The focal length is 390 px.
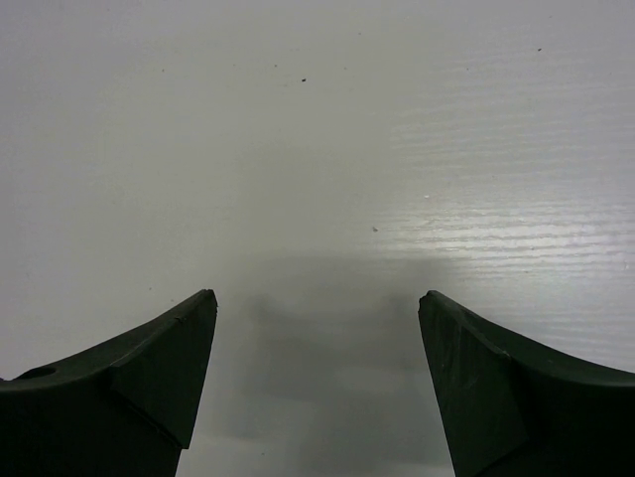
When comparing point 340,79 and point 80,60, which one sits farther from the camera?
point 80,60

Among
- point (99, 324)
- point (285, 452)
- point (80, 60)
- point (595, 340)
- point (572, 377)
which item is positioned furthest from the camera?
point (80, 60)

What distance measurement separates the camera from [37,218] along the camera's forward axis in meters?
0.241

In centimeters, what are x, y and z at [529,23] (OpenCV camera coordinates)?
(9.6, -10.3, 18.1)

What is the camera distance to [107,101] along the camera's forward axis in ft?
0.774

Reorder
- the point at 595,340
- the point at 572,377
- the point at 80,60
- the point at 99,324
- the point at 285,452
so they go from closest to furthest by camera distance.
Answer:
the point at 572,377 < the point at 595,340 < the point at 285,452 < the point at 99,324 < the point at 80,60

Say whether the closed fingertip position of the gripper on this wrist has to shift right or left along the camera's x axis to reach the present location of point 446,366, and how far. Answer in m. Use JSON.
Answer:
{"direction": "right", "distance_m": 0.040}

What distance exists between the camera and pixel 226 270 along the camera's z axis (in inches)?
8.14

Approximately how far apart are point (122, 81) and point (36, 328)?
158 mm

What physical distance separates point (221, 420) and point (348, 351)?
0.077 metres

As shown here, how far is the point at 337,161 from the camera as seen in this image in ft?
0.647

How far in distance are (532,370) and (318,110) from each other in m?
0.164

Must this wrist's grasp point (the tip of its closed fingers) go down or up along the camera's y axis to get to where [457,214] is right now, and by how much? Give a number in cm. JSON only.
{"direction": "up", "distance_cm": 3.5}

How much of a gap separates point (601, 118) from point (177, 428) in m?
0.205

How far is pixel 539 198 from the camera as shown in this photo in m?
0.174

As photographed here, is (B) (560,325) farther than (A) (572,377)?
Yes

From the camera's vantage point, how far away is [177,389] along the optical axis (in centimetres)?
10.8

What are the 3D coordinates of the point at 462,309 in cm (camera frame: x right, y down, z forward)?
(4.3, 2.0, 12.1)

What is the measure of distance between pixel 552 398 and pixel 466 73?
0.540 feet

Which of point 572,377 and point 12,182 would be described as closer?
point 572,377

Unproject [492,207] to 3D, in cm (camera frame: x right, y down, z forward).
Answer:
(7.7, -1.7, 17.8)

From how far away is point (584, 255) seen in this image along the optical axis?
6.58 inches

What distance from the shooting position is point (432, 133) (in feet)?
0.615

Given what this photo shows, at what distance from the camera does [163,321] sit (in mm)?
110

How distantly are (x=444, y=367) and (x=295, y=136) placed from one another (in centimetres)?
13.6

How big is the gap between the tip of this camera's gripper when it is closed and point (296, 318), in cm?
5.1

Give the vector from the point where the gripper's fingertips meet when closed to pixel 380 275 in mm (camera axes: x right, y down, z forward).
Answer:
(29, -6, 38)
